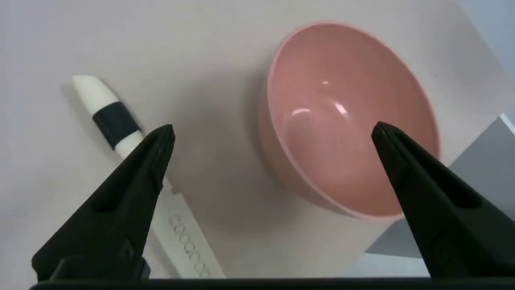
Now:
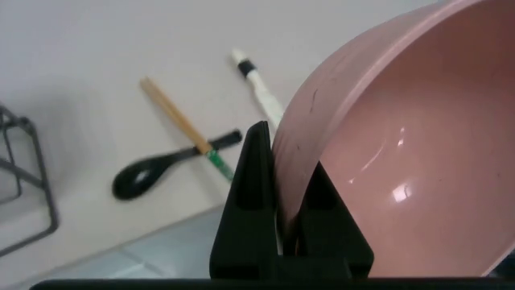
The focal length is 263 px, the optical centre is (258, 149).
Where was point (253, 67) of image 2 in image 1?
[133, 125]
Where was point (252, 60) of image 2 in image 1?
[131, 93]
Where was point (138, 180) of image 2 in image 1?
out of view
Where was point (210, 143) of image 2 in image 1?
out of view
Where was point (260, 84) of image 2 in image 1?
hidden
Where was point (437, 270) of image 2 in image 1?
out of view
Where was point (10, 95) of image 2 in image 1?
out of view
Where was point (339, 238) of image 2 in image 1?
on the gripper
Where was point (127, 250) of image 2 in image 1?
out of view
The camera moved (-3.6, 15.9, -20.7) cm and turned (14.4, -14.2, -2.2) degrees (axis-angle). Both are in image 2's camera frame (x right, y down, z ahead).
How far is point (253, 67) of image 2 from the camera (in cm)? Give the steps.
Same point in image 1: (133, 125)
Lens distortion: small
Without the rotation = (133, 125) rotated by (-14.4, 14.2, 2.2) degrees = (205, 188)
Disparity in y = 188 - 67 = 121 px
Pixels from centre = 188 - 149 = 39 px
Depth = (focal length * move down - pixels from centre * move ahead) / disparity = (263 * 15.9 - 39 * (-20.7)) / 121 = (4181.7 - (-807.3)) / 121 = 4989 / 121 = 41.2 cm
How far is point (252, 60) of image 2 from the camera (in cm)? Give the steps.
Same point in image 1: (131, 93)
Lens distortion: small
Without the rotation = (131, 93) rotated by (-14.4, 14.2, 2.2) degrees = (207, 159)
Disparity in y = 159 - 60 = 99 px
Pixels from centre = 159 - 149 = 10 px
Depth = (focal length * move down - pixels from centre * move ahead) / disparity = (263 * 15.9 - 10 * (-20.7)) / 99 = (4181.7 - (-207)) / 99 = 4388.7 / 99 = 44.3 cm
